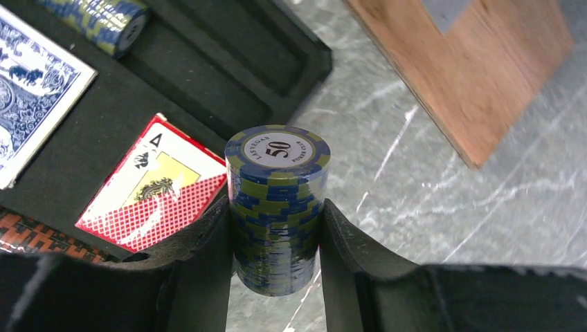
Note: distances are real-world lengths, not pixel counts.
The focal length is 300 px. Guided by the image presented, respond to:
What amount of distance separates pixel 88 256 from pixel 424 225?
1.191 ft

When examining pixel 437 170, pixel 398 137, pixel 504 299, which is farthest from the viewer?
pixel 437 170

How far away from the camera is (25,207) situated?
0.612 feet

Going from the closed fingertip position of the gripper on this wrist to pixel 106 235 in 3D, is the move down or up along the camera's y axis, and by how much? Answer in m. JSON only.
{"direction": "down", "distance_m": 0.028}

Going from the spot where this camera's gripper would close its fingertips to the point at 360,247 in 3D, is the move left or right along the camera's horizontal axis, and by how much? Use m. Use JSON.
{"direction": "right", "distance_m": 0.025}

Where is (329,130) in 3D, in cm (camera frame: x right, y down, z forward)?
(3.8, -3.9, 31.2)

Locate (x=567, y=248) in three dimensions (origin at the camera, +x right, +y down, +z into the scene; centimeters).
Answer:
(48.5, 14.3, 52.2)

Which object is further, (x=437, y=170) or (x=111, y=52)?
(x=437, y=170)

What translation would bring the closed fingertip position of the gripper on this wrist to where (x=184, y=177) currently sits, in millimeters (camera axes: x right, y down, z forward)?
(-70, -11, 60)

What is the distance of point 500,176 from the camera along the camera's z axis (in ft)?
1.383

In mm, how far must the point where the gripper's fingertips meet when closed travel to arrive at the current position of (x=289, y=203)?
46

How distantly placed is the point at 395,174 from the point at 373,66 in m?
0.127

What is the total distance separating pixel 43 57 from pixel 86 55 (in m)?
0.021

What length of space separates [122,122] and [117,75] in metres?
0.030

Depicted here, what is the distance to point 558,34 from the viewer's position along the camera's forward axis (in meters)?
0.386

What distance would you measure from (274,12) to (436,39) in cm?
19.9

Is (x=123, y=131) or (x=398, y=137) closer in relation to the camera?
(x=123, y=131)

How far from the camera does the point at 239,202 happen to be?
0.360 ft

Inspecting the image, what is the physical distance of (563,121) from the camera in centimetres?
44.7

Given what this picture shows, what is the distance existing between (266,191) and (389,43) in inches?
10.45

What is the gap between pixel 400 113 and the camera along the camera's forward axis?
0.339 meters

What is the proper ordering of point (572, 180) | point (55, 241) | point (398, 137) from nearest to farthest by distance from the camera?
point (55, 241)
point (398, 137)
point (572, 180)

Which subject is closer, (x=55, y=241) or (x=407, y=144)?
(x=55, y=241)

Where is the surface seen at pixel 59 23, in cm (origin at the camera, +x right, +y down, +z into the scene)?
(-13.8, -8.5, 17.5)

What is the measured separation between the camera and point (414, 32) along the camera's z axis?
311 millimetres

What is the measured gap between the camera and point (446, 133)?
0.363m

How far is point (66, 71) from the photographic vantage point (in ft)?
0.579
